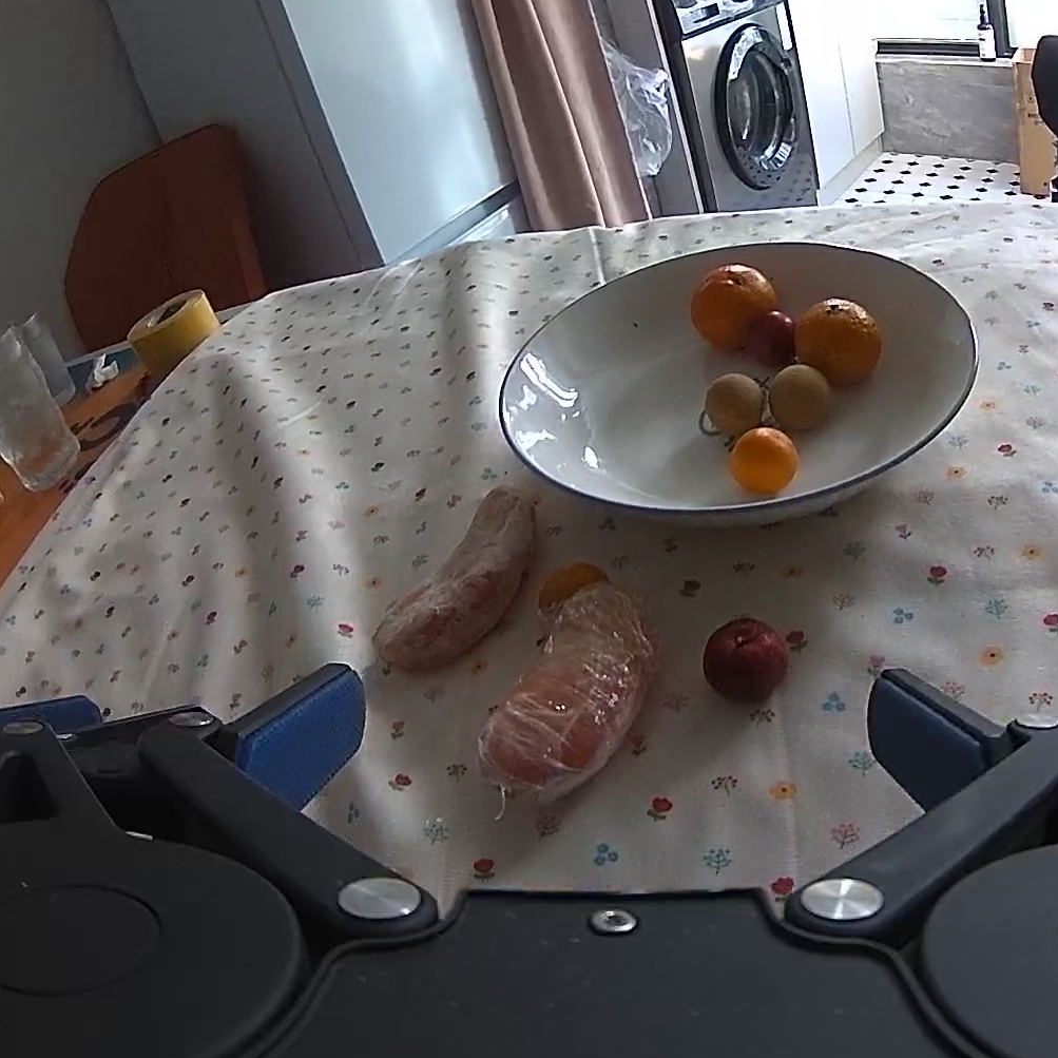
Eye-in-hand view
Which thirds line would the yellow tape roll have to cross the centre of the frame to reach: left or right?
Right.

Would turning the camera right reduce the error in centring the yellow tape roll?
No.

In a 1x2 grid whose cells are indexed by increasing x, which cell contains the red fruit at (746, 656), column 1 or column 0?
Column 1.

